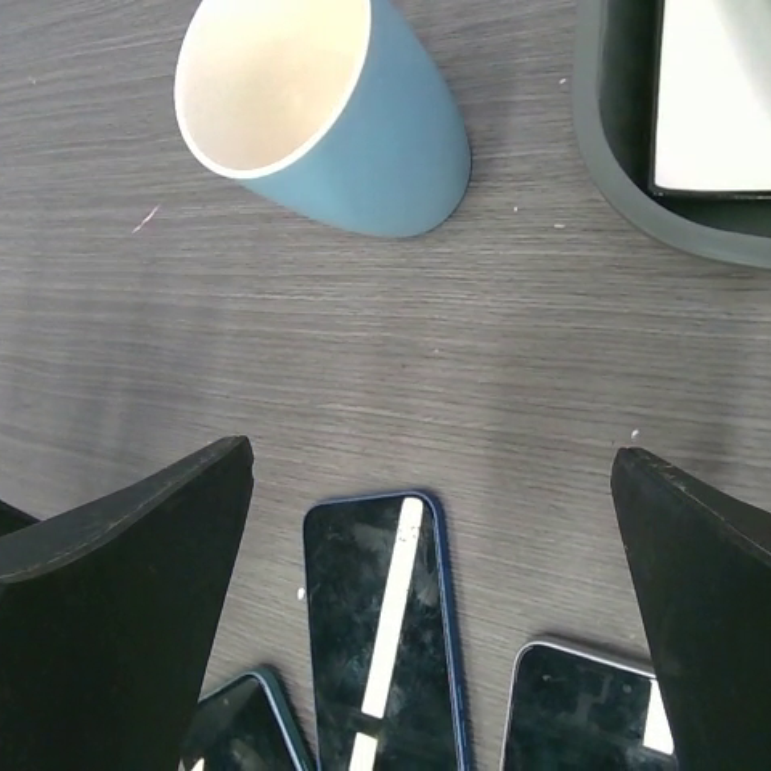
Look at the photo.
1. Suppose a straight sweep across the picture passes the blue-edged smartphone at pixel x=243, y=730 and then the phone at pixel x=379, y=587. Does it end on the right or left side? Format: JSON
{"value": "right"}
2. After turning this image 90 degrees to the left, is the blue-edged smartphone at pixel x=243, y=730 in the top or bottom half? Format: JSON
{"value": "bottom"}
